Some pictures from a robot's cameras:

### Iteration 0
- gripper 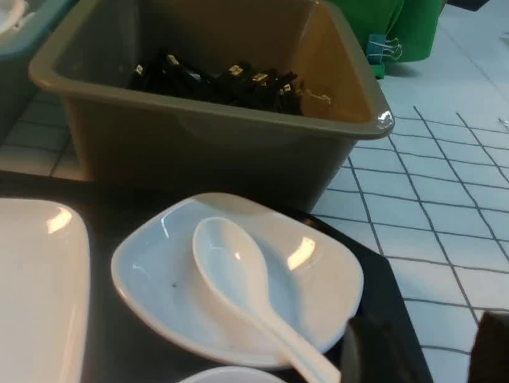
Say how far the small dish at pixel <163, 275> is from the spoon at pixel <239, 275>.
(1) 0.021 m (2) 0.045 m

2

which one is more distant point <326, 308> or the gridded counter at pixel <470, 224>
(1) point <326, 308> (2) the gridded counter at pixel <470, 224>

2


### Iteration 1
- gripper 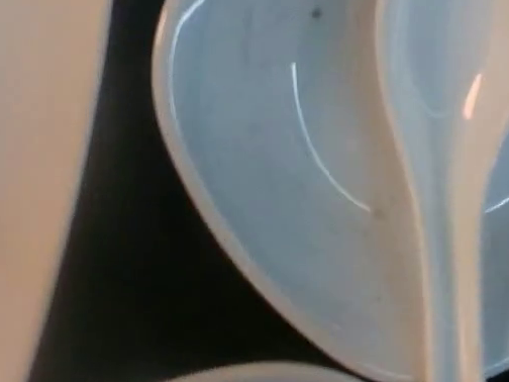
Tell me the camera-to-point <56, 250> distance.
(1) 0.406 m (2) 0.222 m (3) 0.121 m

2


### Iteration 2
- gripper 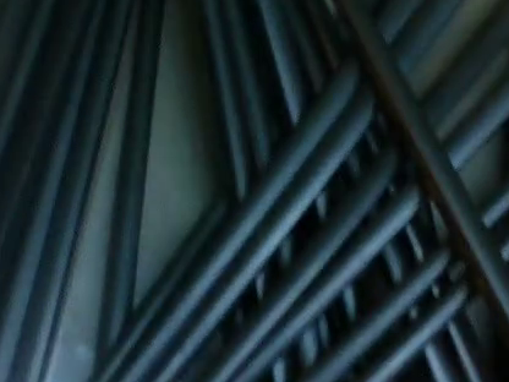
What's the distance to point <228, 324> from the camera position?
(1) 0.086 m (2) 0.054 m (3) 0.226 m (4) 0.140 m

3


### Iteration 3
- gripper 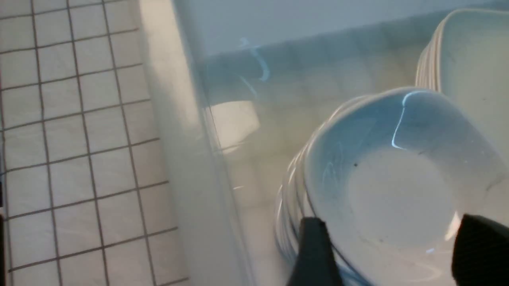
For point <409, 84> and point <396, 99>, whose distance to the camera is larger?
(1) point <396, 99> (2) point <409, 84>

2

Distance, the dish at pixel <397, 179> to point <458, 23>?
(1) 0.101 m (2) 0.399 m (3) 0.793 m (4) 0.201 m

4

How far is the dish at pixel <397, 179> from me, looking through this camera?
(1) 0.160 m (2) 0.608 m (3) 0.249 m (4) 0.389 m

3

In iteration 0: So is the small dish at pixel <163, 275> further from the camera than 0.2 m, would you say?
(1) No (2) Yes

2

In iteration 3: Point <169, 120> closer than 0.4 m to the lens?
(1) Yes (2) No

1

